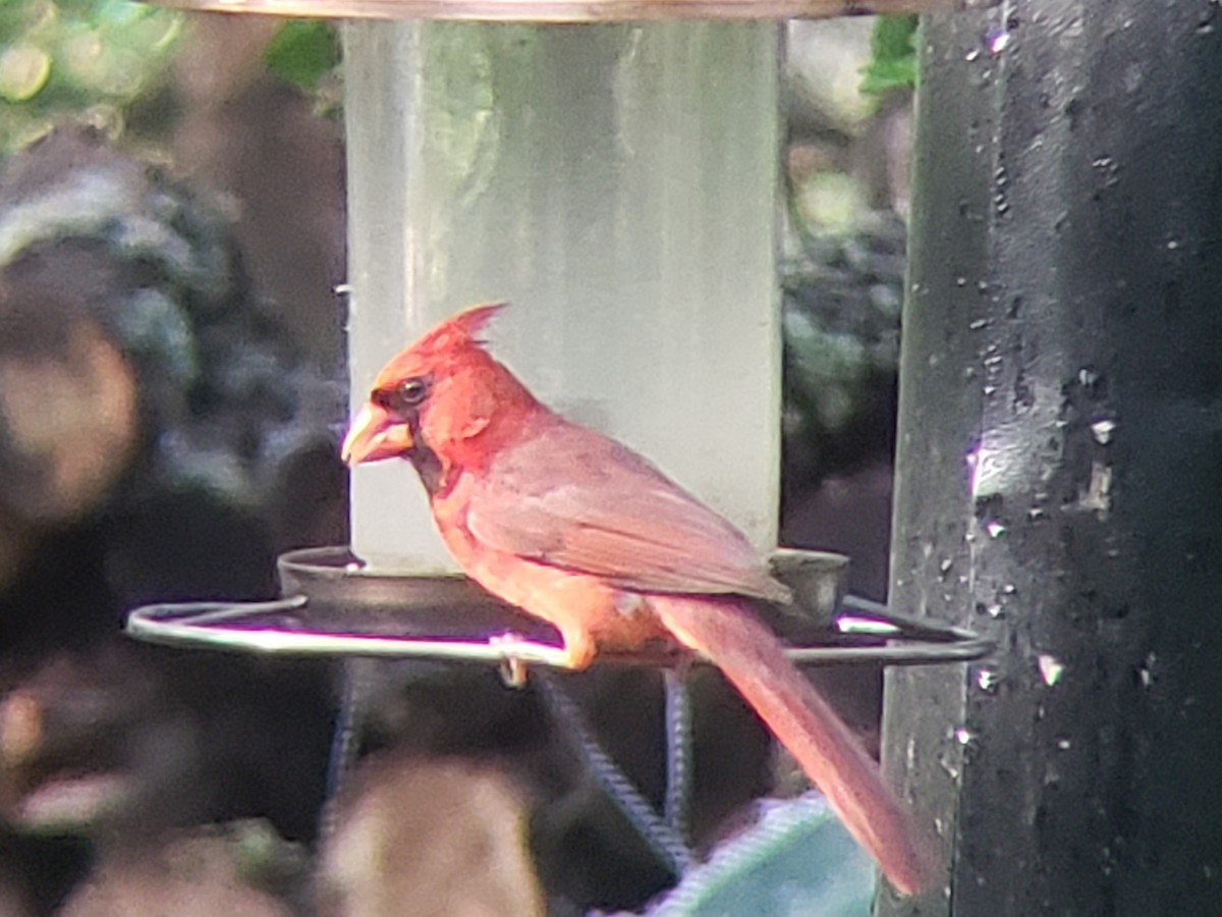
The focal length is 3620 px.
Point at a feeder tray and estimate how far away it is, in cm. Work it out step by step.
Location: (518, 638)
Edge pixels: (133, 613), (989, 644)
Apparent span = √((989 - 133)² + (644 - 613)²) = 857 px
Actual span ≈ 24.8 cm
Distance = focal length · actual span / apparent span = 3620 · 24.8 / 857 = 104.8 cm
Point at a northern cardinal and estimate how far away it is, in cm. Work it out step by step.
Location: (611, 554)
Edge pixels: (391, 363), (934, 857)
Apparent span = √((934 - 391)² + (857 - 363)²) = 734 px
Actual span ≈ 20.2 cm
Distance = focal length · actual span / apparent span = 3620 · 20.2 / 734 = 99.6 cm
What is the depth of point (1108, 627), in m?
1.07
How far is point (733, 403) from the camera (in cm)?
108.2
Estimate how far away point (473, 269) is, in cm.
106.5
